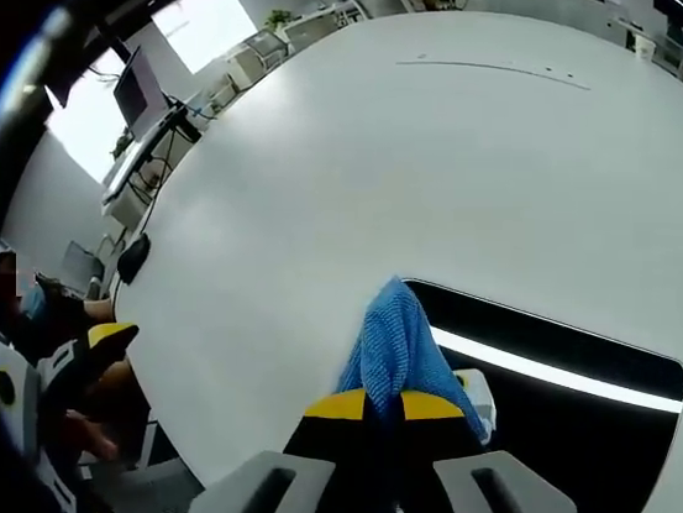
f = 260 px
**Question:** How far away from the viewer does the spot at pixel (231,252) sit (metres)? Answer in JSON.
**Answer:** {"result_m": 0.237}

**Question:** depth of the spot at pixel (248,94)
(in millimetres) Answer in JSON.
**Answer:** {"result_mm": 569}

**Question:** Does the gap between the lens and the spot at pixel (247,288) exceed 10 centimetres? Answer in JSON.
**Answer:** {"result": true}

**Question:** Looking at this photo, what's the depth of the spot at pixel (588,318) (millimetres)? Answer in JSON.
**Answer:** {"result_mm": 94}

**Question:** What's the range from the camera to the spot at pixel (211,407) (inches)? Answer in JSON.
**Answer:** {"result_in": 6.5}

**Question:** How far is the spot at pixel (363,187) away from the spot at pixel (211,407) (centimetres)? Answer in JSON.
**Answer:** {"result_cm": 22.0}

